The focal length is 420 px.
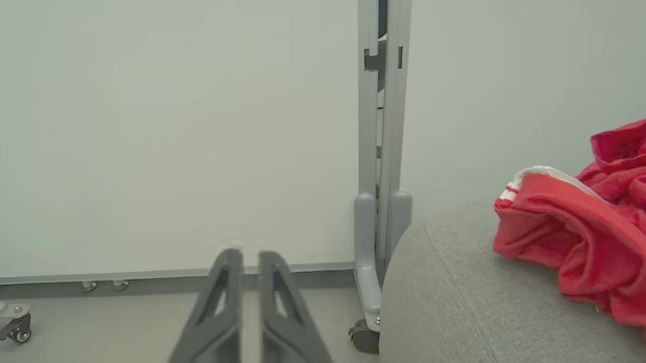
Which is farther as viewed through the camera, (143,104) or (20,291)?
(20,291)

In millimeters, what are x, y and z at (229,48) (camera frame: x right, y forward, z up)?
(-164, 743, 232)

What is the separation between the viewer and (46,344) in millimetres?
768

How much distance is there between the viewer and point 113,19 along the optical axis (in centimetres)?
70.5

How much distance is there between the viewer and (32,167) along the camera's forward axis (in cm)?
78.0

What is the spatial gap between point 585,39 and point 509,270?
544 mm

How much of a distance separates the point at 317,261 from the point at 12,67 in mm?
716

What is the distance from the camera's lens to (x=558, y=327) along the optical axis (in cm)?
33.4

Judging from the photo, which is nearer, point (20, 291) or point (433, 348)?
point (433, 348)

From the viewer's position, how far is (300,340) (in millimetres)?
75

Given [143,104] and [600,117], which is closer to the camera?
[143,104]

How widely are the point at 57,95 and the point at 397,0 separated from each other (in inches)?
24.73

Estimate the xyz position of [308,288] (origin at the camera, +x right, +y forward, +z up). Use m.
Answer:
(-0.032, 0.945, -0.244)

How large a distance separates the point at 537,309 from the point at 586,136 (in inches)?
23.16

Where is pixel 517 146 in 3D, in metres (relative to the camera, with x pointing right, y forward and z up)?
(0.337, 0.839, 0.058)

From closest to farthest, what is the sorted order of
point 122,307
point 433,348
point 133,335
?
point 433,348, point 133,335, point 122,307

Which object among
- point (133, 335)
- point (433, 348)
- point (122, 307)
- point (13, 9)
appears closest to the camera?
point (433, 348)

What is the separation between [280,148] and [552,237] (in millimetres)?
531

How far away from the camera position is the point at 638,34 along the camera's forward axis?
30.92 inches

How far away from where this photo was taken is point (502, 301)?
375mm

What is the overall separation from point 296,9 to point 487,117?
1.247 ft

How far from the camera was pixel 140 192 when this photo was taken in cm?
82.1

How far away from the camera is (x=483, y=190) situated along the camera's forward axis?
0.861 metres
